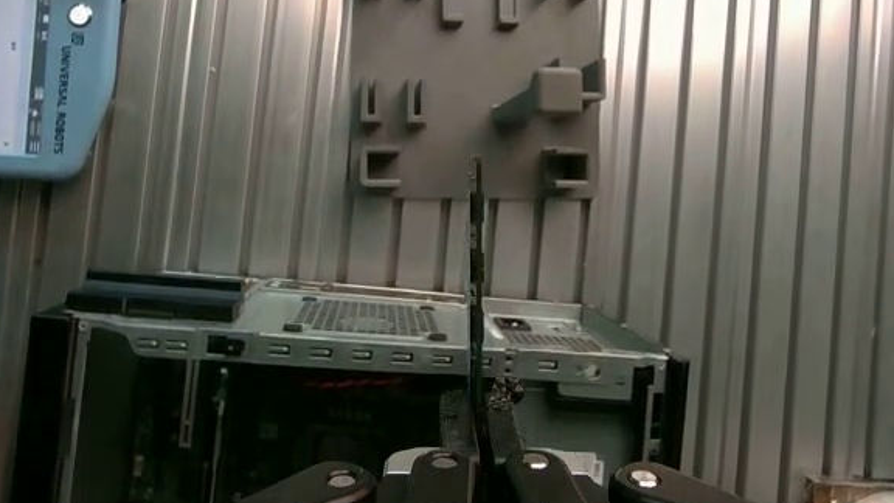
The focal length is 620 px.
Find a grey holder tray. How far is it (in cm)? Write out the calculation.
Position in the image: (475, 48)
Endpoints: (351, 66), (604, 69)
Size in pixels = √((604 - 351)² + (69 - 66)²) = 253 px
True size ≈ 20.3 cm
Depth = focal length · true size / size in pixels = 620 · 20.3 / 253 = 49.7 cm
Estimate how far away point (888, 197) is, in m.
0.550
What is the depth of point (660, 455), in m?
0.351
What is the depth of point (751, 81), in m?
0.541
